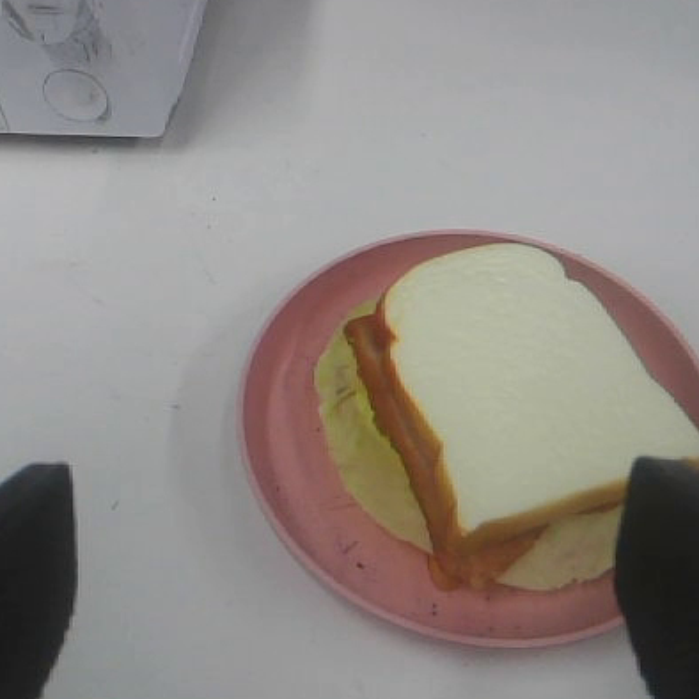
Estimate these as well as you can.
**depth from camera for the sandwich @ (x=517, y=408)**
35.9 cm.

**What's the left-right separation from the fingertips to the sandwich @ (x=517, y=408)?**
Right by 7.3 cm.

